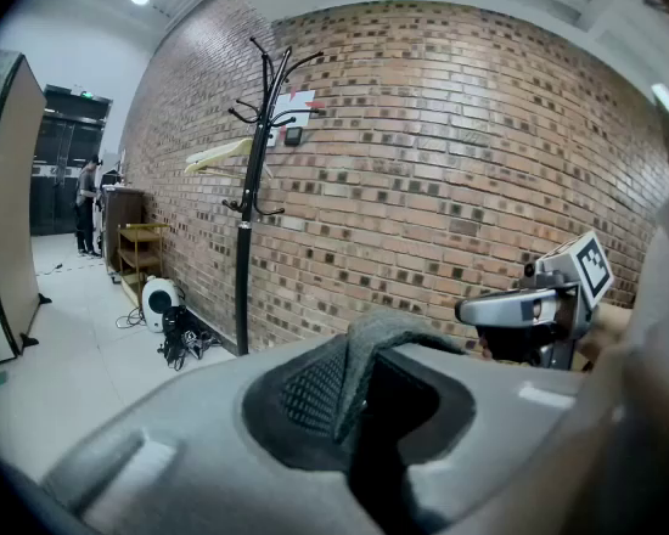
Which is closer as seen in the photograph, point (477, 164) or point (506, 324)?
point (506, 324)

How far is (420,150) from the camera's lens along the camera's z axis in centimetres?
58.4

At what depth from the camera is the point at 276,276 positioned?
0.948m

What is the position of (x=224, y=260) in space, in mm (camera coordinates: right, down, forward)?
(-699, -32, 1092)

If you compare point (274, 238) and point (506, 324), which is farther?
point (274, 238)

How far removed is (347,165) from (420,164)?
0.988 feet

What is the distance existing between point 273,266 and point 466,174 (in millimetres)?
979

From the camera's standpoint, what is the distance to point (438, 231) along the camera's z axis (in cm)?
62.8

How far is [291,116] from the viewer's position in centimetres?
74.1

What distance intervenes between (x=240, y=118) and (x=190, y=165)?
0.242 metres

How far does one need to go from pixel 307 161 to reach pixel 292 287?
0.615 meters

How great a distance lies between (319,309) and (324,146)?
2.502ft

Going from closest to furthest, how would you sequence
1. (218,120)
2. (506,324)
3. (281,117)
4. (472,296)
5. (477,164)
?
(506,324) < (477,164) < (472,296) < (281,117) < (218,120)

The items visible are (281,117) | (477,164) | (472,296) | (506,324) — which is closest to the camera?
(506,324)

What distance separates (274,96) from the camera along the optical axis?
1.663ft

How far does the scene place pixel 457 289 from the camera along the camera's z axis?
0.642 m

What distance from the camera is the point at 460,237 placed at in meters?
0.601

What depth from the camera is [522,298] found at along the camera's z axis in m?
0.119

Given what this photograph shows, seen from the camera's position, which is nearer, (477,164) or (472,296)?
(477,164)

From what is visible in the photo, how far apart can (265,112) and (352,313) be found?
887mm

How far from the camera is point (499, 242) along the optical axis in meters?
0.545

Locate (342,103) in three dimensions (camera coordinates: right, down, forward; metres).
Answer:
(0.019, -0.738, 0.646)

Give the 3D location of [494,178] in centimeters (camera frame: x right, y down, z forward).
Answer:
(60.9, -33.5, 49.9)
